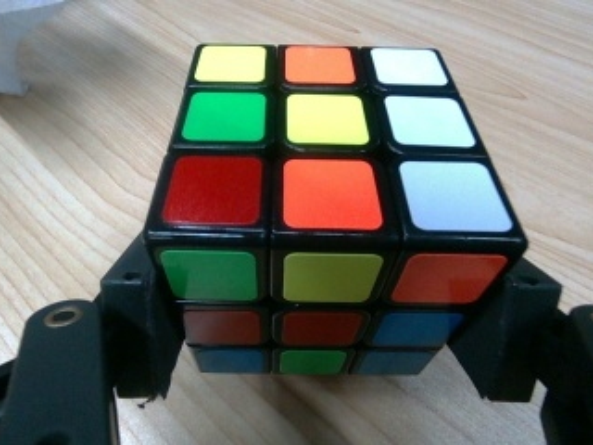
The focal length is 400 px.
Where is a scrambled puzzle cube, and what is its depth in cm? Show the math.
Location: (336, 236)
Edges: (151, 209), (510, 209)
Apparent span = 510 − 151 = 359 px
True span ≈ 5.6 cm
Depth = focal length × true span ÷ apparent span = 400 × 5.6 ÷ 359 = 6.2 cm
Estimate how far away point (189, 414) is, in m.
0.12
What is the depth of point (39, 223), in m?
0.16
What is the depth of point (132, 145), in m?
0.18
